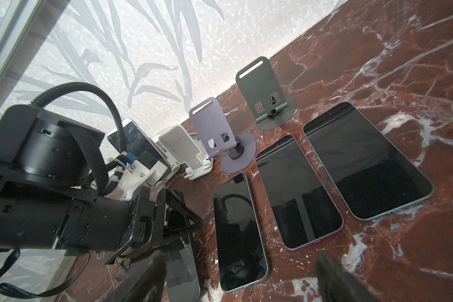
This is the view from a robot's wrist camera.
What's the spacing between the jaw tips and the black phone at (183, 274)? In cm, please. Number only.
21.2
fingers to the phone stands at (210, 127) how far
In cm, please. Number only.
22.5
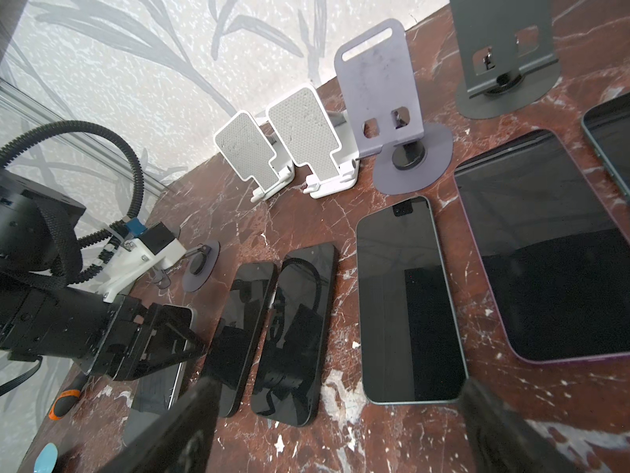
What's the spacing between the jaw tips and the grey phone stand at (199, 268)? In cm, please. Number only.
37.5
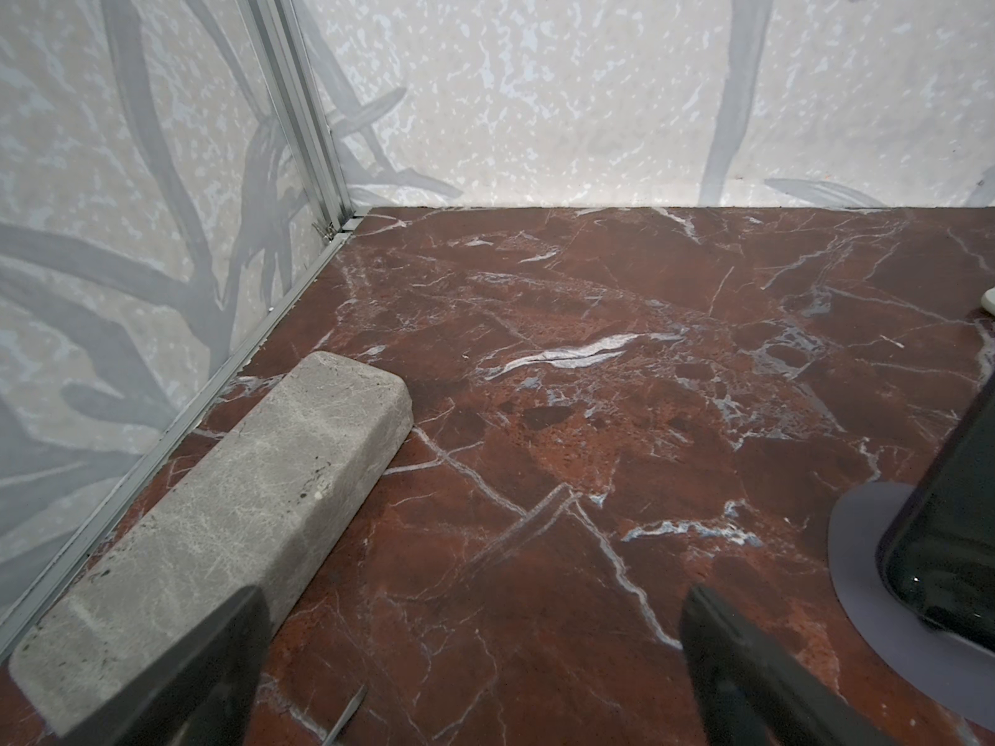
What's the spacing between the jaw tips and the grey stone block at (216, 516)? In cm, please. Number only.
12.9
